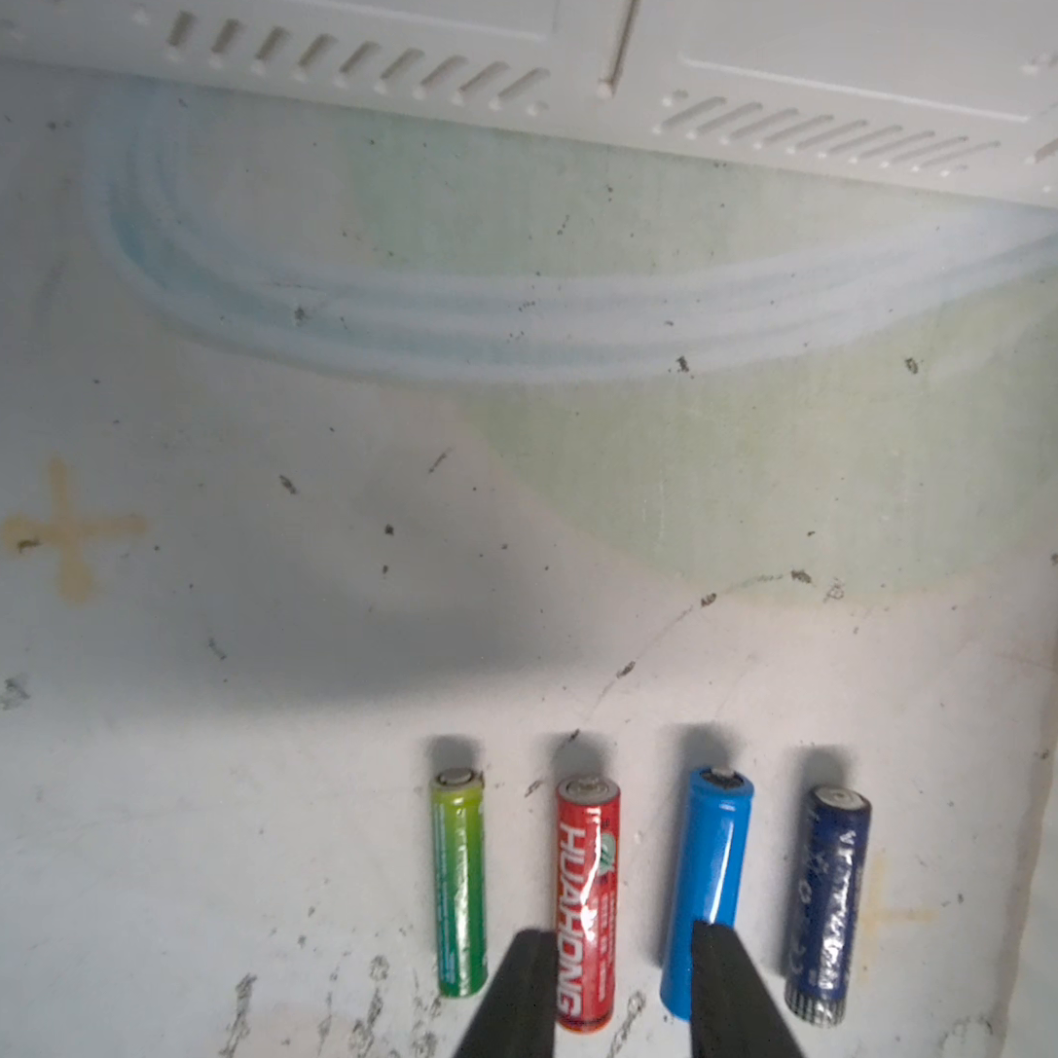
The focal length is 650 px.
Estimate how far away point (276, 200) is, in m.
0.117
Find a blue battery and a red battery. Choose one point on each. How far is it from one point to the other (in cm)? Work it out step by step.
Blue battery: at (709, 870), depth ≈ 13.6 cm
Red battery: at (588, 889), depth ≈ 13.1 cm
Difference across the image ≈ 2.5 cm
Depth difference = 13.6 - 13.1 = 0.5 cm
Total distance = √(difference across the image² + depth difference²) = √(2.5² + 0.5²) = 2.5 cm
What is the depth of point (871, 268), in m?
0.135
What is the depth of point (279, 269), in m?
0.119
